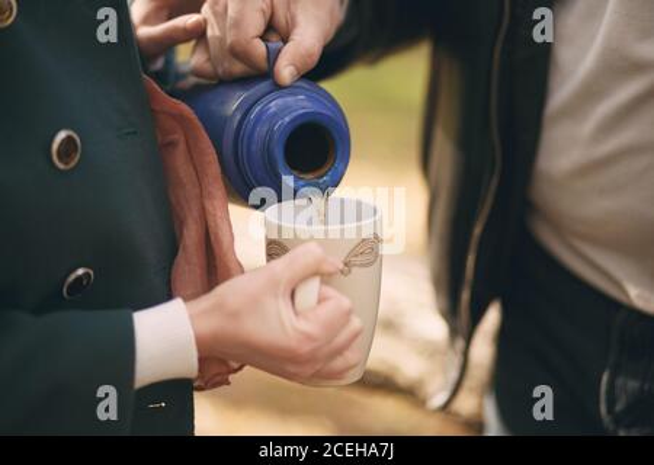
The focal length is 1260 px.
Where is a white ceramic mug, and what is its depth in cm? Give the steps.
Pixel: (340, 244)
Opposite edges: (308, 199), (362, 375)
Apparent size = √((362 − 308)² + (375 − 199)²) = 184 px
Real size ≈ 12.2 cm
Depth = focal length × real size / apparent size = 1260 × 12.2 / 184 = 83.5 cm
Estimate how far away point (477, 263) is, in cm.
114.9
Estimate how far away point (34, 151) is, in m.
0.750
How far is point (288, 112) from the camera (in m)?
0.845
